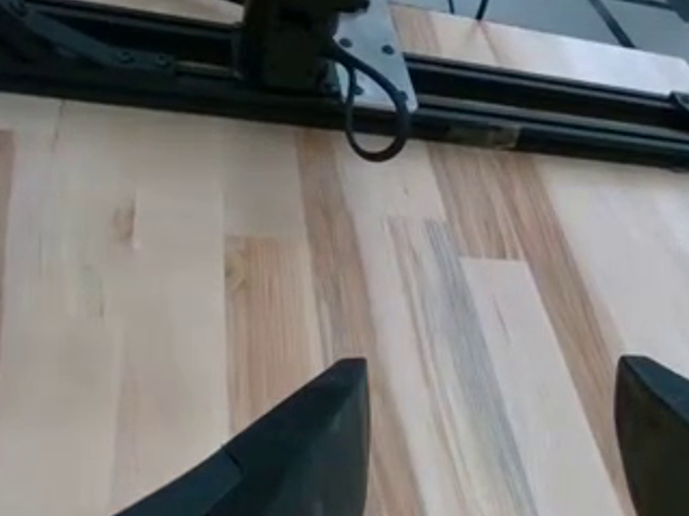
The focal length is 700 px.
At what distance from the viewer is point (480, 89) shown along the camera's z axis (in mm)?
499

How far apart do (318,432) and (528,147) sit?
439mm

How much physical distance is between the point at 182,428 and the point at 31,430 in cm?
5.6

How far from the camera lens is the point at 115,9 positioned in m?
0.45

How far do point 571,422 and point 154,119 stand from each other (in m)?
0.29

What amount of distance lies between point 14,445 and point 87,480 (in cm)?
3.1

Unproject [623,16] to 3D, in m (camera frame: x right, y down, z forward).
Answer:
(1.166, -1.013, 2.792)

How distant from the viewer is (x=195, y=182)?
393 millimetres

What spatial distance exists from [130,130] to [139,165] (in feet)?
0.10

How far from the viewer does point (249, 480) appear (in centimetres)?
6.7

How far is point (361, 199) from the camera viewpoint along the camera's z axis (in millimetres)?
414

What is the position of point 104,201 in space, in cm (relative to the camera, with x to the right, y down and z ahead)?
(-12.0, -2.8, 37.0)

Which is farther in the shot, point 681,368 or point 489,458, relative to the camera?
point 681,368

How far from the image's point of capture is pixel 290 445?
7.4 cm

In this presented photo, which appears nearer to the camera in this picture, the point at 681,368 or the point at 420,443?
the point at 420,443

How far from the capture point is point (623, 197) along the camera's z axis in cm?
47.4

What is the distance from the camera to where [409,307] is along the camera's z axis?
1.196 ft

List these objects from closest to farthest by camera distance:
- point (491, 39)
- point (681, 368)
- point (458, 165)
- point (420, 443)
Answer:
1. point (420, 443)
2. point (681, 368)
3. point (458, 165)
4. point (491, 39)

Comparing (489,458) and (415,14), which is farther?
(415,14)

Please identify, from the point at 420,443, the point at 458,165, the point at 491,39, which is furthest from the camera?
the point at 491,39

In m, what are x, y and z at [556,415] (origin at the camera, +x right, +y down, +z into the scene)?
(0.106, 0.079, 0.336)

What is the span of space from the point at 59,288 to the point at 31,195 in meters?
0.06

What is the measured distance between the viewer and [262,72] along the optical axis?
422 mm
